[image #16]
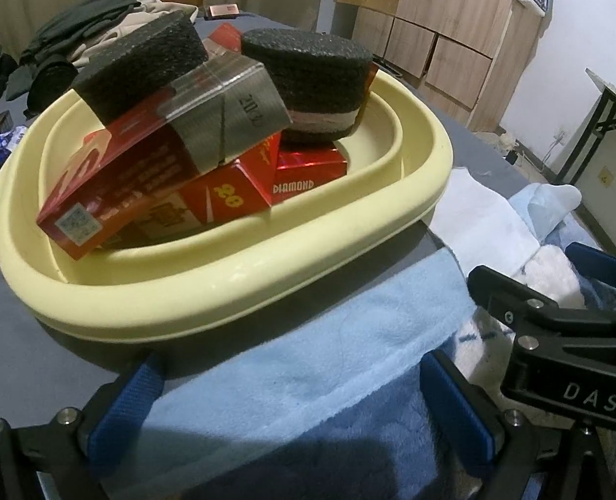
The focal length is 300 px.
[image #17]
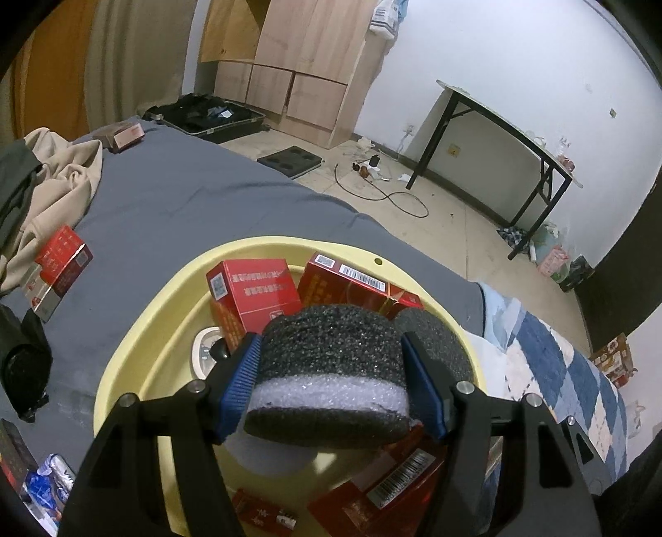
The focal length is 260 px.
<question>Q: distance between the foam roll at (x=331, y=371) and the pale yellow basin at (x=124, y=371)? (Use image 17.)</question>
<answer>128mm</answer>
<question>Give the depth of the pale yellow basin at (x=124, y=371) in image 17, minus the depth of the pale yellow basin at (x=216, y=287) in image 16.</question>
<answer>32mm</answer>
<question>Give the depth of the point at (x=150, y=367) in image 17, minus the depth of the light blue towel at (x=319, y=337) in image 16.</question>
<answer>22mm</answer>
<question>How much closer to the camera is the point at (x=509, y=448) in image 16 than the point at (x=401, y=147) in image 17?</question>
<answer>1715mm</answer>
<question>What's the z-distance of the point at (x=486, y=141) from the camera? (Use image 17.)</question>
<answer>1438mm</answer>
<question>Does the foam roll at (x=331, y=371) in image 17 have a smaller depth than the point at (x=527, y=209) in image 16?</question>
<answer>yes</answer>
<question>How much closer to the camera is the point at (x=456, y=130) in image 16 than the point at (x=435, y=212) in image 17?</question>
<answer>1280mm</answer>
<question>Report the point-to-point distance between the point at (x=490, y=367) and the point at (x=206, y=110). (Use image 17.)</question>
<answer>1820mm</answer>
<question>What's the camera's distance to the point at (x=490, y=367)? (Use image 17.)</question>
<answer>212mm</answer>
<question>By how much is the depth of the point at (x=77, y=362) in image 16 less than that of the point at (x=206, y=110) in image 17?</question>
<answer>1173mm</answer>
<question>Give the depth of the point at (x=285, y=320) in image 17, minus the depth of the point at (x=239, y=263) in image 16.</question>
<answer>27mm</answer>
